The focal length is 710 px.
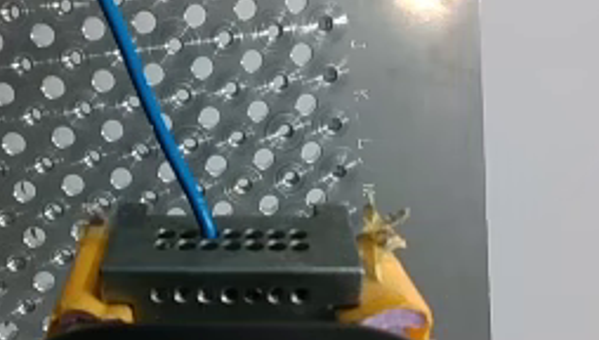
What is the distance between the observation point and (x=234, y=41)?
304 mm

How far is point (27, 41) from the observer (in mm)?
280

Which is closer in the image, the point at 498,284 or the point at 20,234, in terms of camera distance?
the point at 20,234

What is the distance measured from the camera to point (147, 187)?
0.30 metres

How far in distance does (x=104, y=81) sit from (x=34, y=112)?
3.2cm

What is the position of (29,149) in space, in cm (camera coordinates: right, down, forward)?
(-11.2, -0.9, 28.7)

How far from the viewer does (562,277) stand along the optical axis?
0.37 metres

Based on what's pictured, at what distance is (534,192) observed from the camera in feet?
1.17

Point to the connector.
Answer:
(227, 263)

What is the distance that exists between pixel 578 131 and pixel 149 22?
0.684 ft

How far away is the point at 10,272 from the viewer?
296 millimetres

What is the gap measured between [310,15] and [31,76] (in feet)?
0.39

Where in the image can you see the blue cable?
(137, 69)

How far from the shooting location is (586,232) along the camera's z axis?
0.37 m

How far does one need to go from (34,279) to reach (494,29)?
23.6cm

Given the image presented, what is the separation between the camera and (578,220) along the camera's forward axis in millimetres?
365

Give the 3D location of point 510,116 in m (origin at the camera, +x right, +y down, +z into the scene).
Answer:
(0.099, -0.024, 0.348)
